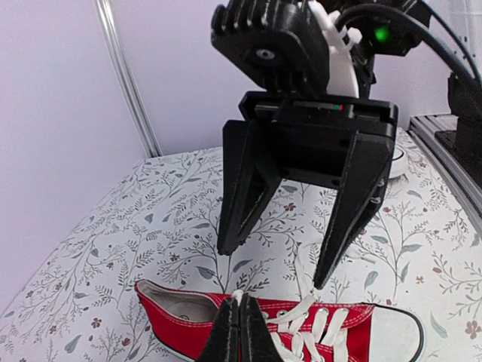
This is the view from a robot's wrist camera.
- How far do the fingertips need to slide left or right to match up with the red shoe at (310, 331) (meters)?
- 0.054 m right, more or less.
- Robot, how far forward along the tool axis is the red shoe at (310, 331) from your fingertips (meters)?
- The red shoe at (310, 331) is 0.037 m ahead.
